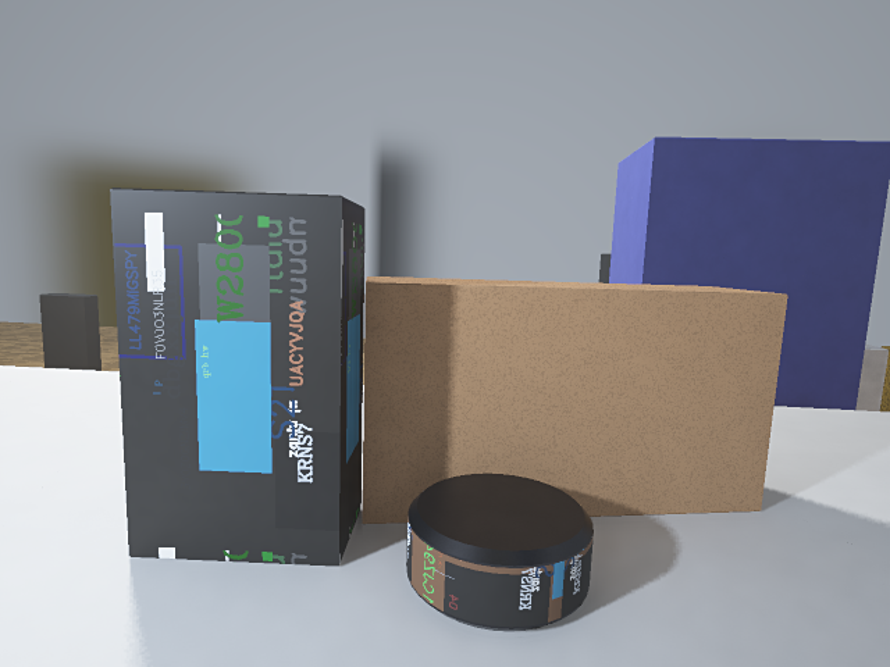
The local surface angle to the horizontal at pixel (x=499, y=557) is 45°.
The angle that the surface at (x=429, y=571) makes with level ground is 90°.
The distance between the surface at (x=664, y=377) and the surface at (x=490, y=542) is 15 centimetres.
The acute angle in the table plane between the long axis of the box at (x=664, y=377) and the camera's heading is 82°.
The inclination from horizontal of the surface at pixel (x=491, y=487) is 0°.
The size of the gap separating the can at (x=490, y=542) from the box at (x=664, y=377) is 1 centimetre.
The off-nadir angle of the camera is 82°.
